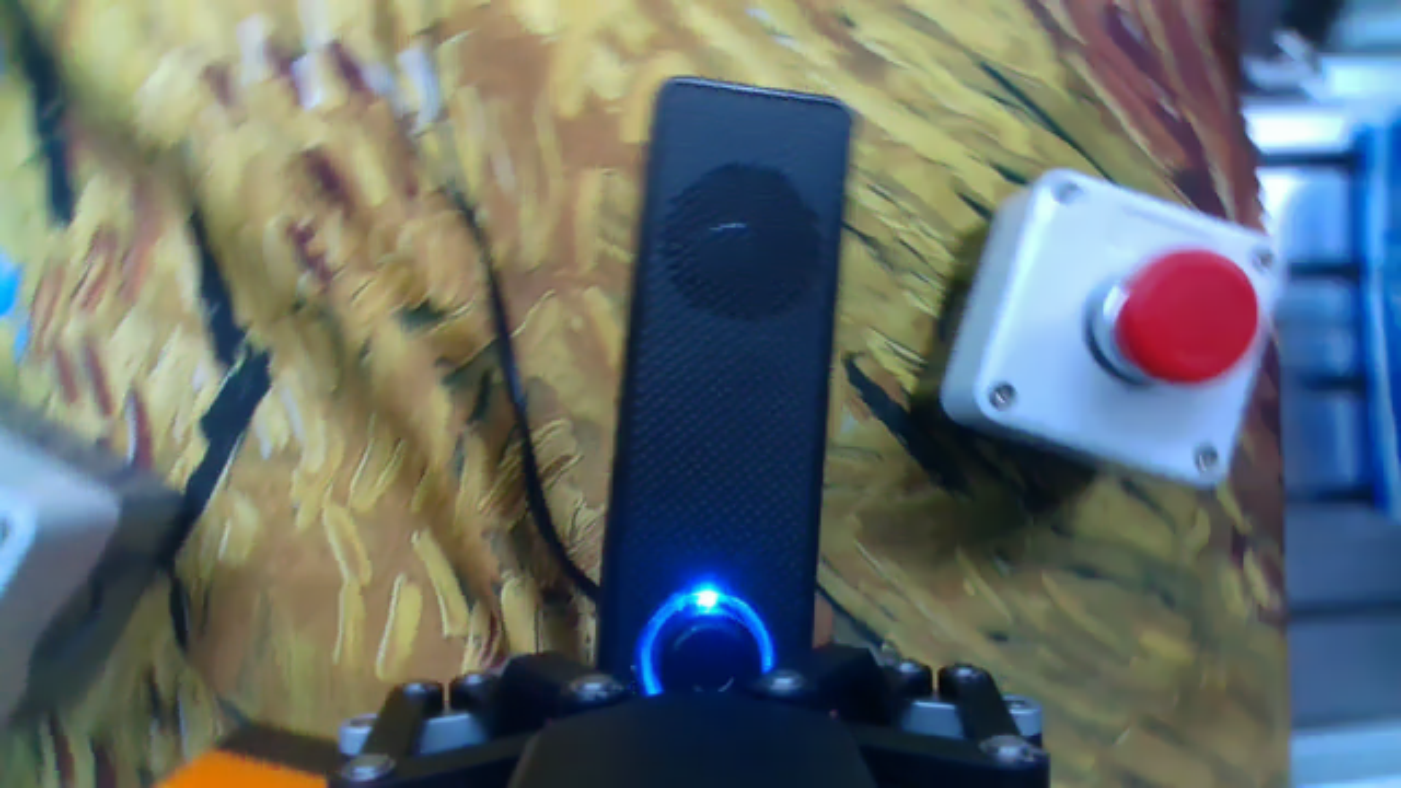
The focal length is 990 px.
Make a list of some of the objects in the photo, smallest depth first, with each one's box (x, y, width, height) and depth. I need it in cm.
red emergency stop button: [1114, 250, 147, 135], 23.3 cm
white plastic box: [941, 171, 344, 317], 26.0 cm
blue object: [637, 584, 140, 112], 26.4 cm
black rectangular speaker: [598, 79, 254, 613], 26.7 cm
blue object: [0, 250, 31, 111], 30.3 cm

